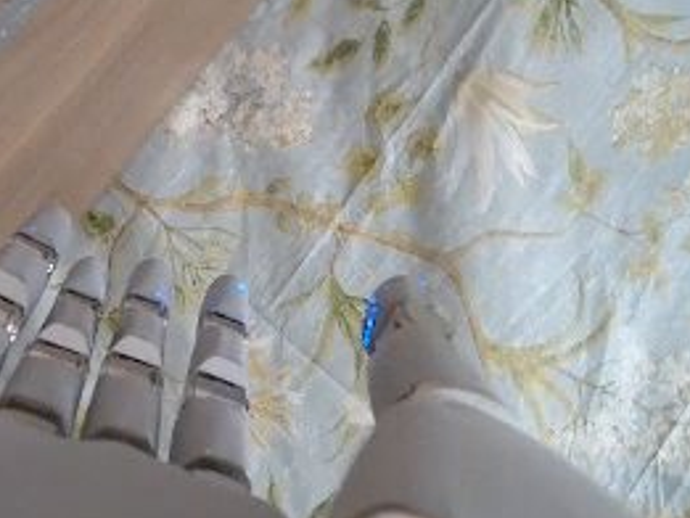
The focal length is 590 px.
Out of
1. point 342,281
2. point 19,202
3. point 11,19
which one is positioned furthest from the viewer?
point 342,281

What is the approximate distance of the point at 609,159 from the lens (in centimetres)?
59.5

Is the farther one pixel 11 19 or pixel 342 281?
pixel 342 281

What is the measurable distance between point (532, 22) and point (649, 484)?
14.69 inches

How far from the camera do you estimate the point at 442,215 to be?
0.55 meters

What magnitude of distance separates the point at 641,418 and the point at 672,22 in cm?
31.6

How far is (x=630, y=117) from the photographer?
1.986ft

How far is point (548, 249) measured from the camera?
0.57 meters

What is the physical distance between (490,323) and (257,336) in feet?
0.63

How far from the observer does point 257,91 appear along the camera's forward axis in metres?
0.53

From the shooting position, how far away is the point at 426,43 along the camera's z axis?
0.56 meters

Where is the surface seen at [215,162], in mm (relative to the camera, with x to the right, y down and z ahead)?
(-115, -78, 512)

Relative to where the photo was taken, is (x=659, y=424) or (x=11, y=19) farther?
(x=659, y=424)

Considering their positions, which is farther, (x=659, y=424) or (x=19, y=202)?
(x=659, y=424)

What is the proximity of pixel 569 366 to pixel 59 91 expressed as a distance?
458mm

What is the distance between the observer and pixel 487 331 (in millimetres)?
542

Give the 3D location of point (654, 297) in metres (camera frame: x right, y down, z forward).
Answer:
(0.247, 0.034, 0.595)

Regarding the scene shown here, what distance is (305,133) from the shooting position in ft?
1.76

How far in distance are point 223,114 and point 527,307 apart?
0.982 feet

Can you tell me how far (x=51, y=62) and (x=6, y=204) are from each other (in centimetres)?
9.4

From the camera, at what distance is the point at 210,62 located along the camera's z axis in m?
0.52

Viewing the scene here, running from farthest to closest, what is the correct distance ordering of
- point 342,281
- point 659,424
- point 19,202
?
point 659,424
point 342,281
point 19,202

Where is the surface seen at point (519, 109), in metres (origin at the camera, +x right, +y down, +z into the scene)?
(0.135, -0.114, 0.570)
